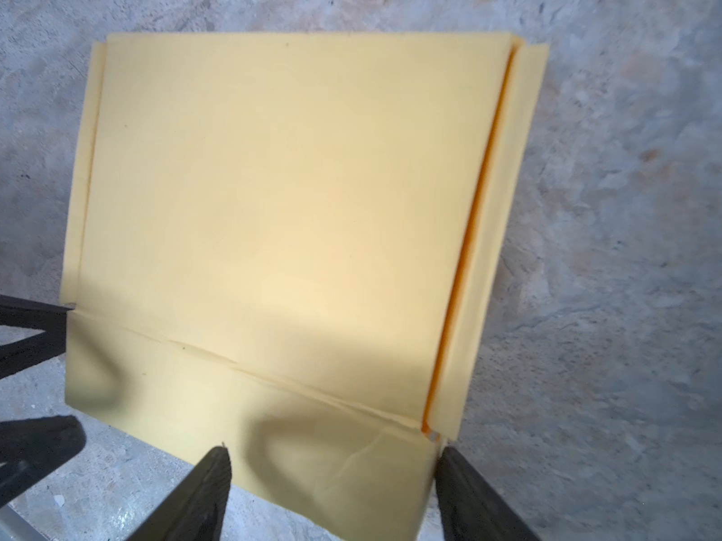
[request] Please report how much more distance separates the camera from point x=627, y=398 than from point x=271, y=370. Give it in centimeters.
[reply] about 2.0 cm
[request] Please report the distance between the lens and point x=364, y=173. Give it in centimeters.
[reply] about 9.4 cm
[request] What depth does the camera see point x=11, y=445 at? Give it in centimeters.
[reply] about 7.4 cm
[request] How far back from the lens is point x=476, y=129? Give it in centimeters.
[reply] about 8.9 cm
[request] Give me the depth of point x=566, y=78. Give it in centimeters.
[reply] about 12.9 cm
